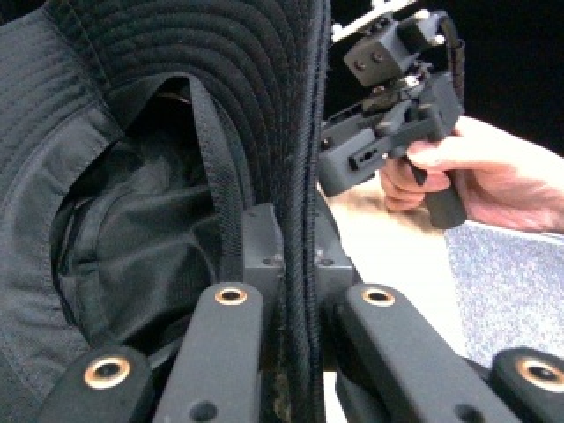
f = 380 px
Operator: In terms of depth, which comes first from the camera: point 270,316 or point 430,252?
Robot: point 270,316
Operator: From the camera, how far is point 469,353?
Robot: 963 millimetres
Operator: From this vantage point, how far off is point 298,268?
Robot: 77 millimetres
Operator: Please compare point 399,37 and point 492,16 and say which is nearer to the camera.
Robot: point 399,37
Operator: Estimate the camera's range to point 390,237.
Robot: 312 millimetres
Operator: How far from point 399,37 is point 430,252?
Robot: 158 millimetres
